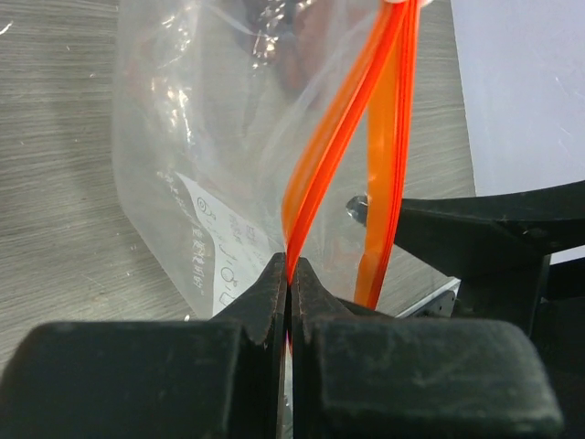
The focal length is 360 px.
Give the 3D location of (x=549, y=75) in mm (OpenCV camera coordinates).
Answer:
(436, -247, 601)

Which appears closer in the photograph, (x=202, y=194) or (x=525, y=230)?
(x=525, y=230)

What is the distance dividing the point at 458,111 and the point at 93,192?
614 mm

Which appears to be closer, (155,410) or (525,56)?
(155,410)

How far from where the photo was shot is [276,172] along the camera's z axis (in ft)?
1.22

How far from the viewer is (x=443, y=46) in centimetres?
62.5

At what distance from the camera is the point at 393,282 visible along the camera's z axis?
1.732 ft

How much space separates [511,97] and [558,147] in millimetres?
121

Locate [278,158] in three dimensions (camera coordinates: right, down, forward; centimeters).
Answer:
(-1.5, -6.5, 37.7)

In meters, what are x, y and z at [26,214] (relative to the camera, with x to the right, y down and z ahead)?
(-0.200, -0.005, 0.267)

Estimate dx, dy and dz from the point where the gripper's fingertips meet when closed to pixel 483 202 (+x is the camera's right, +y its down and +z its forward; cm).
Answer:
(8.6, -2.5, 0.7)

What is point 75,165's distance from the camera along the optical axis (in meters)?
0.29

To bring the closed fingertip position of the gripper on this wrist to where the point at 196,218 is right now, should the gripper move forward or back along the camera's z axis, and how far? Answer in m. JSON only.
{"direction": "forward", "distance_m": 0.194}

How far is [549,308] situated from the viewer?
139 mm

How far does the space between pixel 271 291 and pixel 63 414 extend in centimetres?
7.3

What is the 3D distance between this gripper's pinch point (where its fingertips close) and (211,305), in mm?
226

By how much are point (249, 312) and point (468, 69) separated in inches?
29.17

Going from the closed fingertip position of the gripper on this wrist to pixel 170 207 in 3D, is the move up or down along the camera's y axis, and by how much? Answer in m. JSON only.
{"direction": "up", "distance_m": 0.030}

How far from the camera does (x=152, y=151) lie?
1.066 feet

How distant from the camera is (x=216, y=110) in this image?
36.4 cm

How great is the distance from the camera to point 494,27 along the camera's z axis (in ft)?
2.11

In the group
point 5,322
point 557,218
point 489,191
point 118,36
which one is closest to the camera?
point 557,218

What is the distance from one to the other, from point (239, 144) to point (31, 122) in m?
0.18

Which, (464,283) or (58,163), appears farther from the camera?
(58,163)

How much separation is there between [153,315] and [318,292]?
265mm

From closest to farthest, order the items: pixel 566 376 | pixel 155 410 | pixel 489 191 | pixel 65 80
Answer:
pixel 155 410, pixel 566 376, pixel 65 80, pixel 489 191

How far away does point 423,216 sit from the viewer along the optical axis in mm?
164
